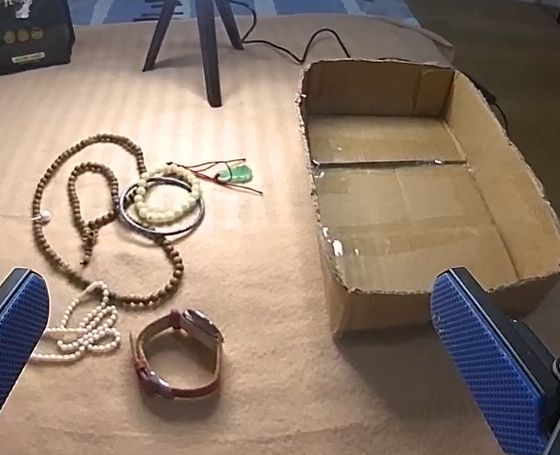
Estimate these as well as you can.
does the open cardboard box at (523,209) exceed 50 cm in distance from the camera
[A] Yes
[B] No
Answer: B
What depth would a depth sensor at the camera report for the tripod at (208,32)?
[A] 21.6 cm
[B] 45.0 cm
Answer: B
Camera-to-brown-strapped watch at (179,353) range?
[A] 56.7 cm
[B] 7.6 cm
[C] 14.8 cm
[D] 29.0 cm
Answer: D
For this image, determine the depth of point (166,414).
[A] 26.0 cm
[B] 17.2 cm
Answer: A
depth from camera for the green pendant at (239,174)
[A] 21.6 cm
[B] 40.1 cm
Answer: B
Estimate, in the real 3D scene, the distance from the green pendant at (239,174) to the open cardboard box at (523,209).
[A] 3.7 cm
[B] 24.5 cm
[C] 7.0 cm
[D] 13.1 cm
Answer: B
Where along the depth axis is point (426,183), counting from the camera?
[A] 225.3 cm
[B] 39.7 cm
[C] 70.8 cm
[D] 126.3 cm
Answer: B
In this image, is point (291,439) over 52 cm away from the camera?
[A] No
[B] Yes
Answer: A
